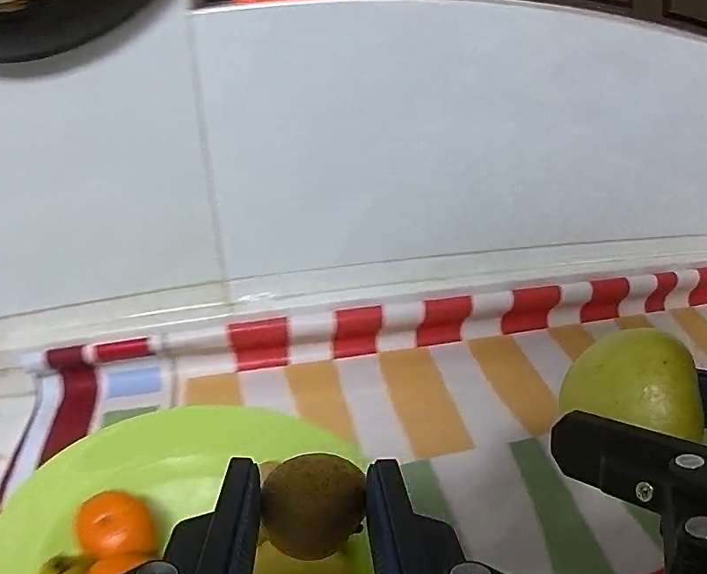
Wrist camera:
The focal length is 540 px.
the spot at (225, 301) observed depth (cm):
38.3
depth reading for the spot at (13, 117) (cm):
28.6
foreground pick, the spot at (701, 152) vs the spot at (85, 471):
spot at (85, 471)
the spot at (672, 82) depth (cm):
37.1
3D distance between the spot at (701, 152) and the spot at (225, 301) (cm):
43.4
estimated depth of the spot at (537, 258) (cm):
42.2
